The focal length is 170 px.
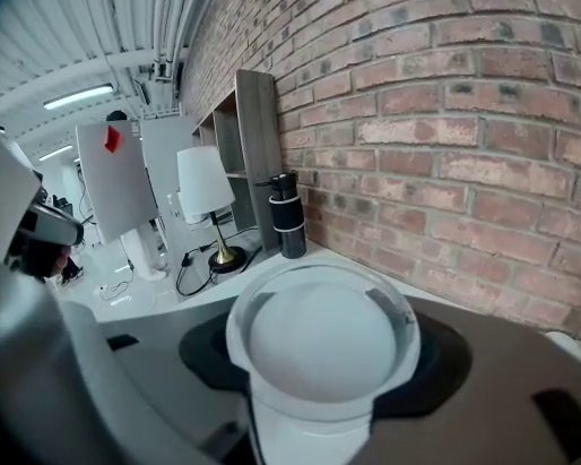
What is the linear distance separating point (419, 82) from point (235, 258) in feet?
2.171

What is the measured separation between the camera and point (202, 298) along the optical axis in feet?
1.433

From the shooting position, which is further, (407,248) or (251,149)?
(251,149)

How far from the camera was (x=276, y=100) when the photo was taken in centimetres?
47.1

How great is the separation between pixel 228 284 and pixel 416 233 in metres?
0.483

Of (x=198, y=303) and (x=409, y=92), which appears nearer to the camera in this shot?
(x=409, y=92)

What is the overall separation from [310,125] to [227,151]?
0.417m

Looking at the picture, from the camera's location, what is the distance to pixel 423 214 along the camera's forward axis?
0.266 m

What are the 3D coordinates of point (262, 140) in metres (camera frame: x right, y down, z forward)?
(-0.096, -0.286, 0.499)

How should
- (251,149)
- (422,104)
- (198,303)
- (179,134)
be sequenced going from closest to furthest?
(422,104)
(198,303)
(251,149)
(179,134)

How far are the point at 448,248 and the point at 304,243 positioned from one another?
38.3cm

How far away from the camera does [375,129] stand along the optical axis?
0.273 meters

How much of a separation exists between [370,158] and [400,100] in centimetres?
13.3

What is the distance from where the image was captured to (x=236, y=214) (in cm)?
78.3

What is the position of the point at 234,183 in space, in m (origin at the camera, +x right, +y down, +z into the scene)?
(-0.251, -0.208, 0.733)

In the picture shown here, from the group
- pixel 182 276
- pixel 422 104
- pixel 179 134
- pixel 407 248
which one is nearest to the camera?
pixel 422 104

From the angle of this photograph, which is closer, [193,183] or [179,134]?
[193,183]

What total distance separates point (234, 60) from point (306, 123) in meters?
0.651

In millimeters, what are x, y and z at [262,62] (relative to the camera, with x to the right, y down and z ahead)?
(-130, -602, 450)

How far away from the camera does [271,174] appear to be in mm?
558

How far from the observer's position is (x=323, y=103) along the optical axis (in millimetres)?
342

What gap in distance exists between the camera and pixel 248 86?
0.405 m

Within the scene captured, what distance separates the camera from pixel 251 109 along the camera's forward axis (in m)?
0.440
